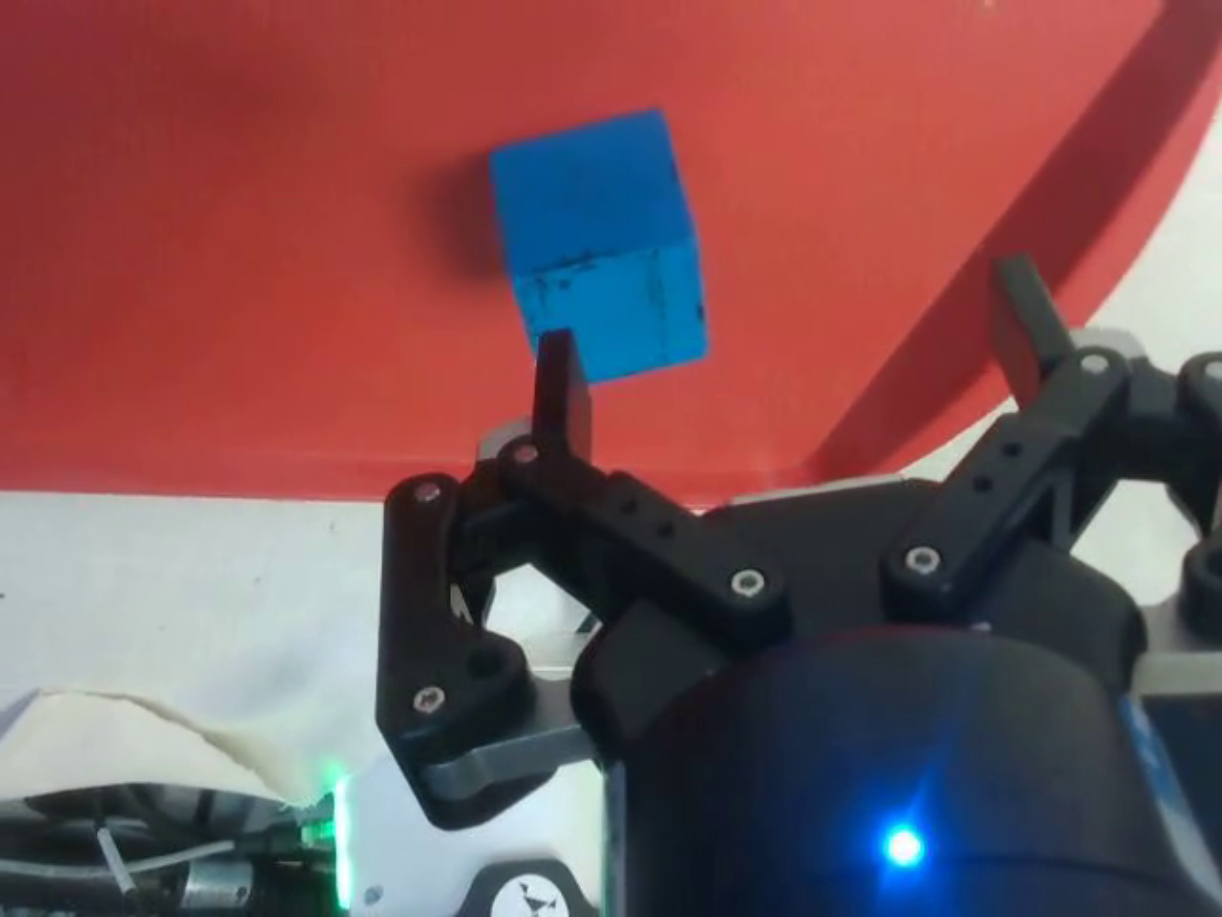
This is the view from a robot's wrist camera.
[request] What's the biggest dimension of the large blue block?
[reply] Estimated 6.6 cm.
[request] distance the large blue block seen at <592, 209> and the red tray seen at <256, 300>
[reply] approx 11.8 cm
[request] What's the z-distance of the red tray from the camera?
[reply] Roughly 35.1 cm.
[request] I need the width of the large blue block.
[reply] roughly 4.6 cm
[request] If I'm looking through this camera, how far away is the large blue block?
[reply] About 29.5 cm from the camera.
